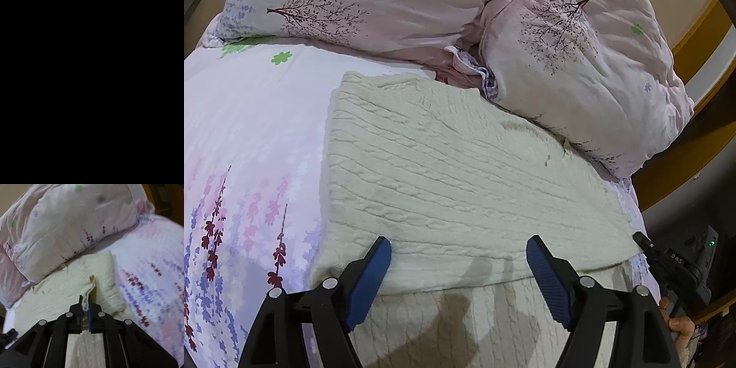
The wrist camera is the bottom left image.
[request] In this image, is the cream knit garment at (x=71, y=286) over 340 mm away from the camera? Reply YES or NO.
[reply] NO
[request] Please tell me whether point (x=94, y=226) or point (x=16, y=314) is farther from the camera.
[reply] That would be point (x=16, y=314).
[request] Estimate the distance that separates point (x=68, y=233) and the cream knit garment at (x=71, y=286). (in mm)
[reply] Estimated: 142 mm.
[request] Compute the depth of point (x=99, y=293) in camera coordinates. (in mm)
[reply] That's 150 mm.
[request] Is the camera closer to point (x=126, y=275) than to point (x=41, y=246)? Reply YES or NO.
[reply] YES
[request] Point (x=68, y=233) is how far from the camera, in mm?
[reply] Roughly 208 mm.
[request] Work out how far point (x=99, y=293) is from point (x=16, y=314). (in mm)
[reply] About 409 mm, straight-line.
